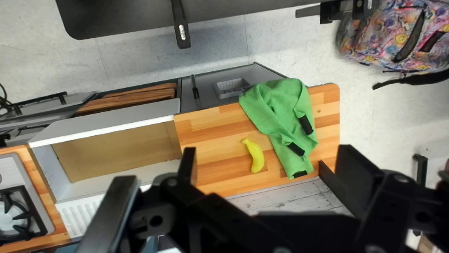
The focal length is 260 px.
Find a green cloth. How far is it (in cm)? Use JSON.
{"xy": [280, 108], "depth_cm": 57.0}
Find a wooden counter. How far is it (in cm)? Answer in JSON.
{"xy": [210, 129], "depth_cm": 59.6}
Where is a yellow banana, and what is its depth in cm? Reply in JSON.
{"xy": [255, 156], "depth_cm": 61.0}
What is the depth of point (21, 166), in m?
0.56
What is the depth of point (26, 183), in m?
0.57
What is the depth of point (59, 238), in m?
0.64
